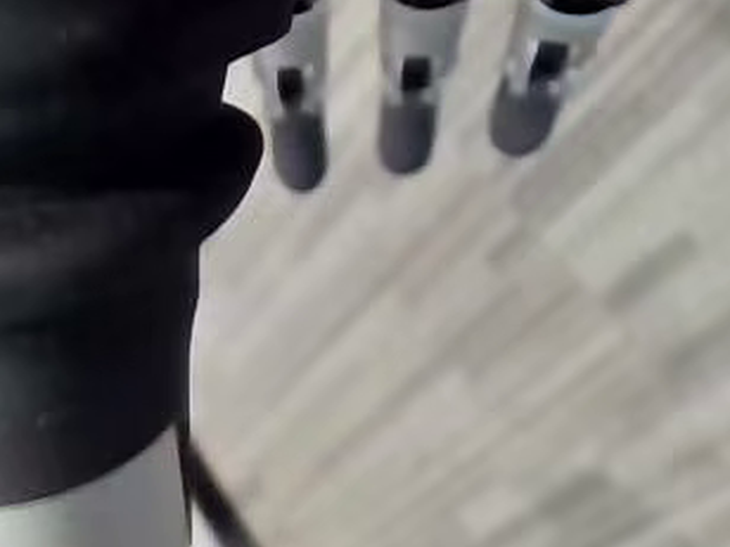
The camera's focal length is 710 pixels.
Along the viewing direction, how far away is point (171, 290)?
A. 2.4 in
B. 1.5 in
A. 2.4 in
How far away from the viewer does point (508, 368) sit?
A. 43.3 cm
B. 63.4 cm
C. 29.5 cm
B. 63.4 cm
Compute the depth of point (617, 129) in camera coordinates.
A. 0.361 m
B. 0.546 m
B. 0.546 m
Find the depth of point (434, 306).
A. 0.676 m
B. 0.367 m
A. 0.676 m
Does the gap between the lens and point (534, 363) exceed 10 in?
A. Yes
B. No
A. Yes
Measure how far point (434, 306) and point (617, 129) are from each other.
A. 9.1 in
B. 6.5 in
A. 9.1 in
